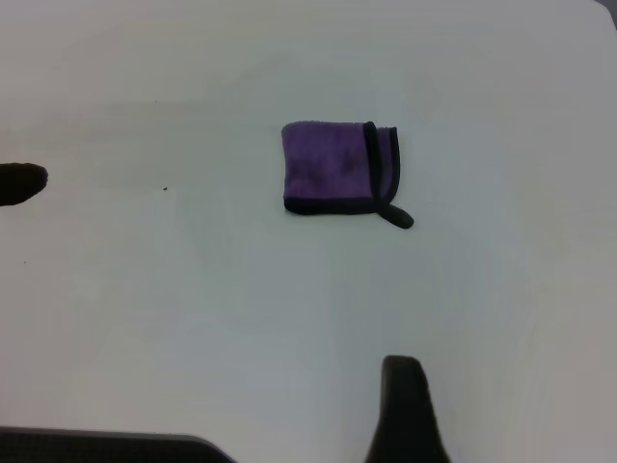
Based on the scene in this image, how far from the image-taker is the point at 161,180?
1.974 feet

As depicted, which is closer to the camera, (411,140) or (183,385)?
(183,385)

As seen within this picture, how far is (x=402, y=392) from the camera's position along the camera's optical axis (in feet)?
0.35

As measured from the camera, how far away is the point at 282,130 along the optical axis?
63.1cm

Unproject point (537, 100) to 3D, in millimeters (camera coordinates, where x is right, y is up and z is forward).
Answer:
(260, 151, 657)

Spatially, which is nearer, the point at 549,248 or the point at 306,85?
the point at 549,248

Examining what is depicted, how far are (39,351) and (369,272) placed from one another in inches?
11.61

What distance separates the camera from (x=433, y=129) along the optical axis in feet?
2.09

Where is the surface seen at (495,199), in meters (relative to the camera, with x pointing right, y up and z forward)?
(0.190, 0.037, 0.584)

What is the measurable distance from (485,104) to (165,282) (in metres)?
0.40

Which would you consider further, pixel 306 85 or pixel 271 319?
pixel 306 85

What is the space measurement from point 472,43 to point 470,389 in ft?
1.41

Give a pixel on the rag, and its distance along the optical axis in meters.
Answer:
[337, 166], 0.596 meters

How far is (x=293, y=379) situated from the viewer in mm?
485

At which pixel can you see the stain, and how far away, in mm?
(19,183), 601 mm

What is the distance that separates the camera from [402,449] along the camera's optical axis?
8.9cm

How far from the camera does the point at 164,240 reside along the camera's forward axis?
0.56 meters

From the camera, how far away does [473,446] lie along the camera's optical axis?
17.93 inches

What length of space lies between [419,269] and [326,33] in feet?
1.13
